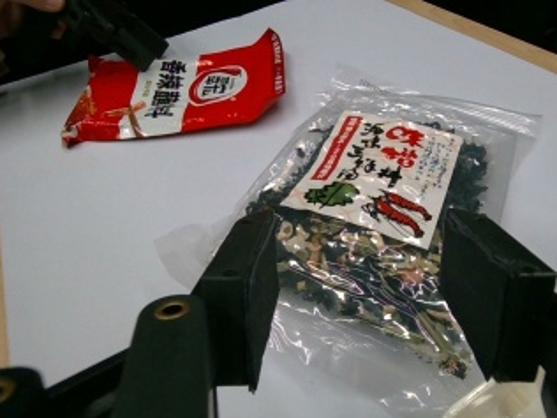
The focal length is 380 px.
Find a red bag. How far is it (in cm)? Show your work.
Pixel: (212, 92)
Edges: (77, 104), (282, 72)
Apparent size = √((282 - 77)² + (104 - 72)²) = 207 px
True size ≈ 20.4 cm
Depth = focal length · true size / apparent size = 380 · 20.4 / 207 = 37.4 cm
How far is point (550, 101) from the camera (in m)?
0.356
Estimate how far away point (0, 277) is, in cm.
26.7
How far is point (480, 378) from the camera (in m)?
0.188
